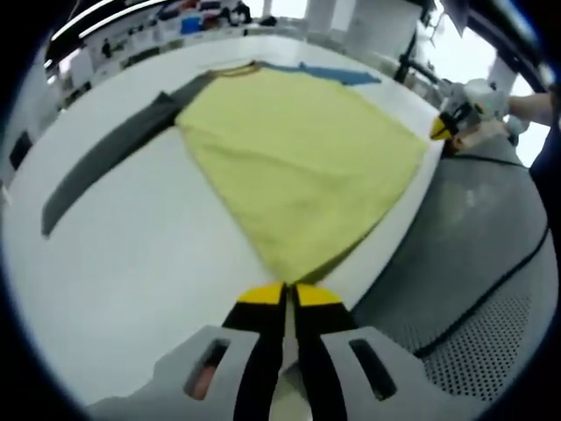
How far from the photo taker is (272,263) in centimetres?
13.6

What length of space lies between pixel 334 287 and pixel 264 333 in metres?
0.086

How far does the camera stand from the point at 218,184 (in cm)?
16.6

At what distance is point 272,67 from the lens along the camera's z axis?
0.369m

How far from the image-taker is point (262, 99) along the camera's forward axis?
0.859 ft

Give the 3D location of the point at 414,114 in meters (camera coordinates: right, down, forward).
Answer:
(0.347, -0.248, 0.382)

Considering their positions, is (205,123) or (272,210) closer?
(272,210)

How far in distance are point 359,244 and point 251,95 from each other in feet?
0.897

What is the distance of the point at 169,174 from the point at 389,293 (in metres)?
0.246

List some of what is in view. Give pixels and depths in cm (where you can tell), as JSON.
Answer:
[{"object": "blue sleeve", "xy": [329, 76], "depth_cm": 39.4}, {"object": "white tabletop", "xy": [131, 263]}, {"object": "garment", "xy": [298, 158], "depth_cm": 19.8}, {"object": "dark grey sleeve", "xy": [110, 153]}]

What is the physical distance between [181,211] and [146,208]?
0.041 m

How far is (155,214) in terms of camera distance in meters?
0.141

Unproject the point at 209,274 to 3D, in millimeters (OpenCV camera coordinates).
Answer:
(-58, 52, 124)

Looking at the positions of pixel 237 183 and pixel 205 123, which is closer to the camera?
pixel 237 183

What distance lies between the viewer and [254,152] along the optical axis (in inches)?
7.60

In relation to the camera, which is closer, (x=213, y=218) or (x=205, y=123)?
(x=213, y=218)

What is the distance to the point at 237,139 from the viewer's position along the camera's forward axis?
20.0 cm

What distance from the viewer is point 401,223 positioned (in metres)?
0.177
